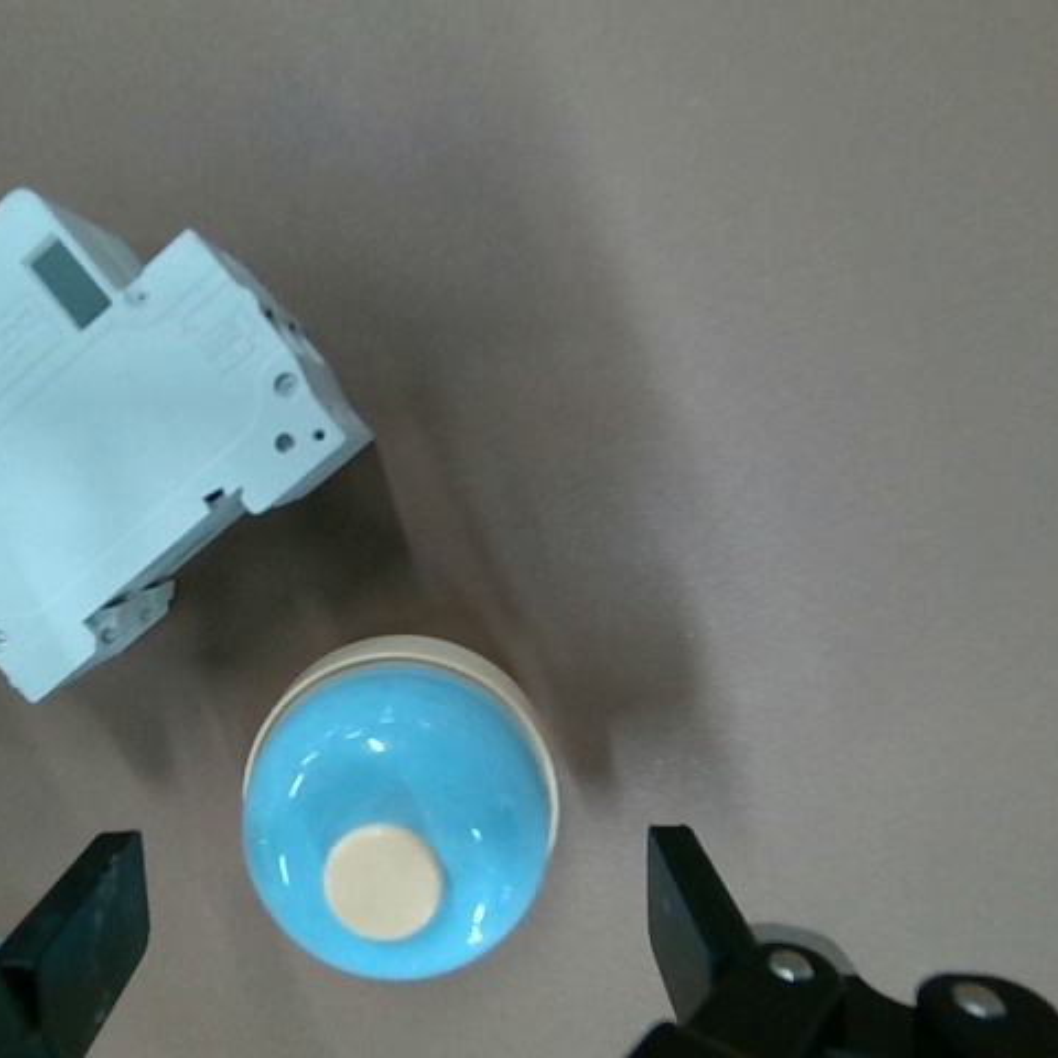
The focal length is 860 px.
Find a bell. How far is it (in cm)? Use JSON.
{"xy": [400, 807], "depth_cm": 14.4}
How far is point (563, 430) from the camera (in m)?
0.17
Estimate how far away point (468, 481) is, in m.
0.17
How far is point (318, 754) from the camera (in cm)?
14.9
